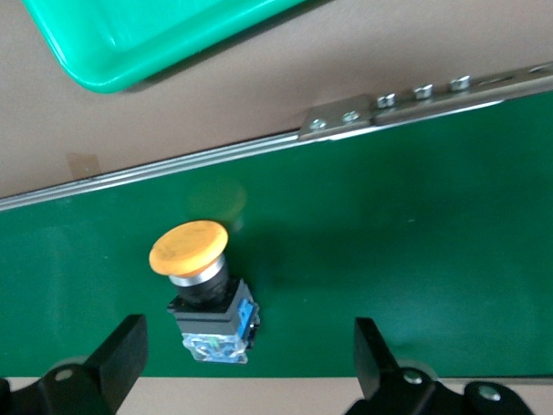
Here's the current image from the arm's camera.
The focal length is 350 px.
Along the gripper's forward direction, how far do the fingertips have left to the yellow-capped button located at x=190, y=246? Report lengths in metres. 0.013 metres.
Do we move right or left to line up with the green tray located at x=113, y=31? Left.
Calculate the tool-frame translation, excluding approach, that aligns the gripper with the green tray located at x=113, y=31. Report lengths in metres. Left: 0.093 metres, then up: 0.158 metres.
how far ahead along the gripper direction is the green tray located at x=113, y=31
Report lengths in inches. 3.2 inches.
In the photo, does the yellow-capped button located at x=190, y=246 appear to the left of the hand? Yep.
